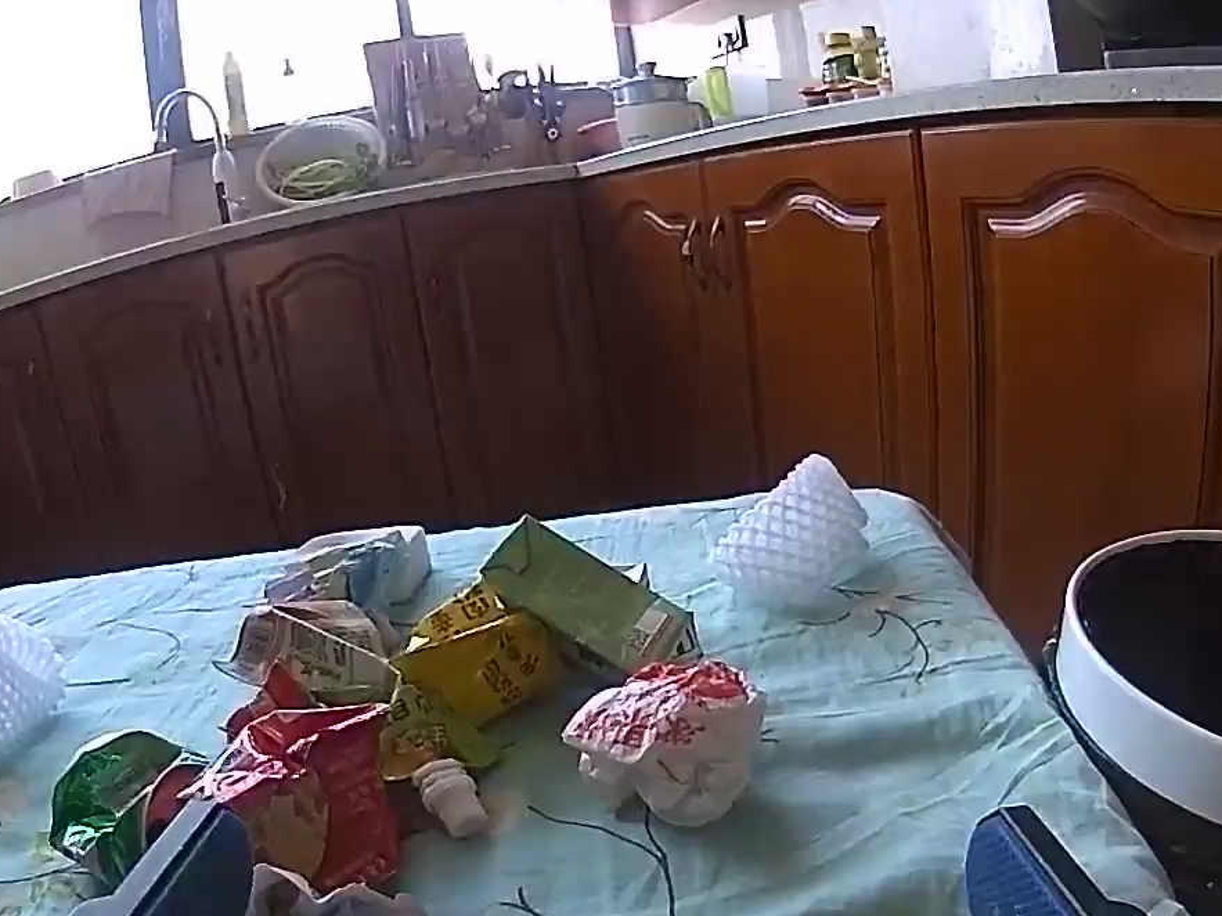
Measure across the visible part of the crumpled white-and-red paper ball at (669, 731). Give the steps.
True span ≈ 5.3 cm
Edge pixels: (621, 684), (737, 799)
Span in pixels = √((737 - 621)² + (799 - 684)²) = 163 px
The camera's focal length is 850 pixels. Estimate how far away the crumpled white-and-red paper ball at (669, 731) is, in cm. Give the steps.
Distance from the camera = focal length × true span / span in pixels = 850 × 5.3 / 163 = 27.6 cm
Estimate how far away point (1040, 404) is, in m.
0.80
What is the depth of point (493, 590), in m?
0.36
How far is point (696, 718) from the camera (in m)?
0.26
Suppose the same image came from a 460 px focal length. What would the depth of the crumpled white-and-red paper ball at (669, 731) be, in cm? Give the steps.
Distance from the camera = focal length × true span / span in pixels = 460 × 5.3 / 163 = 15.0 cm
